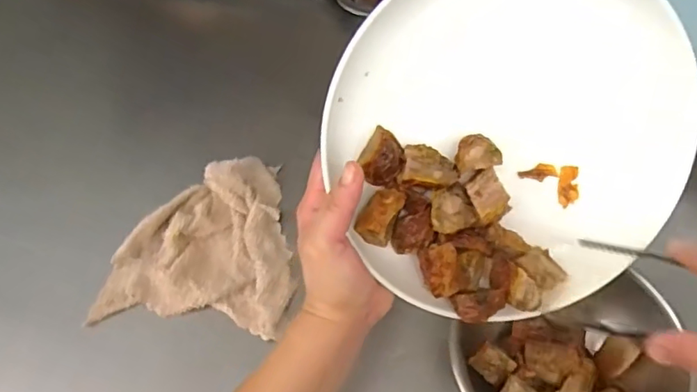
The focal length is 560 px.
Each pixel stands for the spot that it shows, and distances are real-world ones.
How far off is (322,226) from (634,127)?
211 millimetres

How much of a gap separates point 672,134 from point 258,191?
1.080 feet

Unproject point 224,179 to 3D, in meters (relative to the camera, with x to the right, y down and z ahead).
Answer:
(-0.110, -0.014, 0.494)

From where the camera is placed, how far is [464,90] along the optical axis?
0.36 metres

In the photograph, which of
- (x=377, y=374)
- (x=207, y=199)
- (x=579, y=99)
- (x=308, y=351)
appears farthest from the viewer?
(x=207, y=199)

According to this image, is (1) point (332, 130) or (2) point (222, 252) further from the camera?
(2) point (222, 252)

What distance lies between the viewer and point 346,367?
13.38 inches

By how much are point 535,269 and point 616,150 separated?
0.09 metres

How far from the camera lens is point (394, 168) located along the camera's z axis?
350 millimetres

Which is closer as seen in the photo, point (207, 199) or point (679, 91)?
point (679, 91)

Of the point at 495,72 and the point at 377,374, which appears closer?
the point at 495,72

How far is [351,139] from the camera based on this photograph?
35.3cm

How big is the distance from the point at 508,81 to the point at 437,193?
86 millimetres

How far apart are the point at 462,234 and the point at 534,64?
0.12 meters

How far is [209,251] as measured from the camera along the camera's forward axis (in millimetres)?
492

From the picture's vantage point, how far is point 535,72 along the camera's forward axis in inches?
13.99

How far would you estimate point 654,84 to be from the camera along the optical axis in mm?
343

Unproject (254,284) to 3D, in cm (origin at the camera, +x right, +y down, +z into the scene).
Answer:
(-8.0, 7.5, 47.2)

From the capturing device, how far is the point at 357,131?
13.87 inches

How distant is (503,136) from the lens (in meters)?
0.38

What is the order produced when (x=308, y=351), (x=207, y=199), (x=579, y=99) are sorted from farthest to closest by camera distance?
1. (x=207, y=199)
2. (x=579, y=99)
3. (x=308, y=351)

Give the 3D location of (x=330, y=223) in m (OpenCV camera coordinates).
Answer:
(-0.010, 0.015, 0.317)

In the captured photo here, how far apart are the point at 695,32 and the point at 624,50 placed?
151mm
